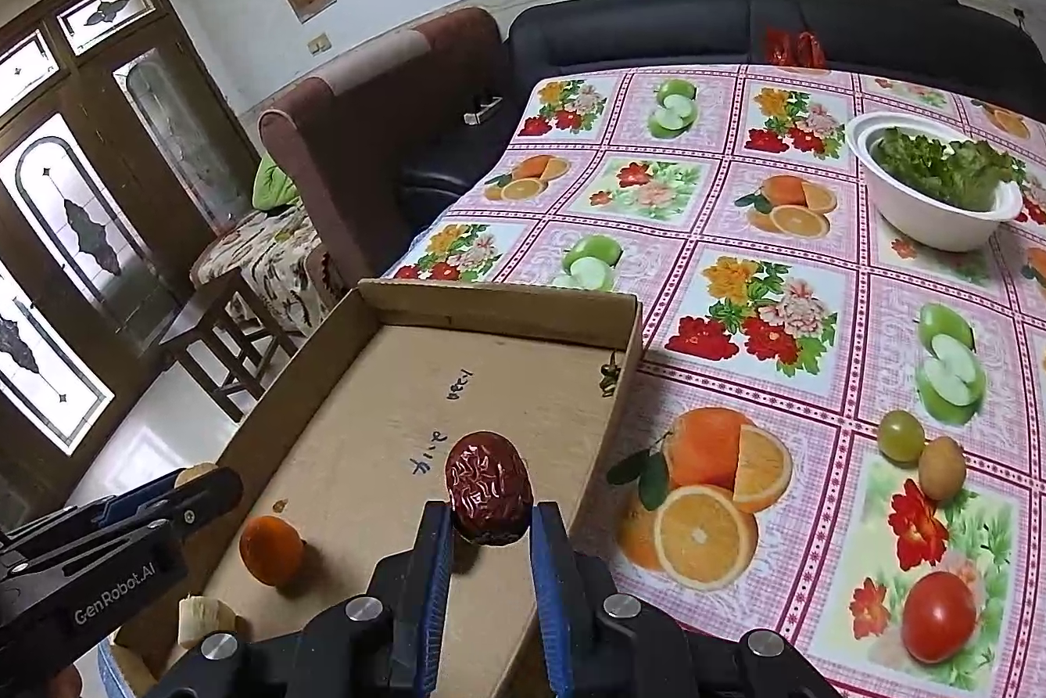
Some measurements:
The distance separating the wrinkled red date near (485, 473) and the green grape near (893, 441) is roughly 18 centimeters.
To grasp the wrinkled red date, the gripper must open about 2 centimeters.
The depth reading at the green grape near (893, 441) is 16 centimeters.
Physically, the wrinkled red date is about 3 centimeters in length.
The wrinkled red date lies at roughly 12 centimeters from the camera.
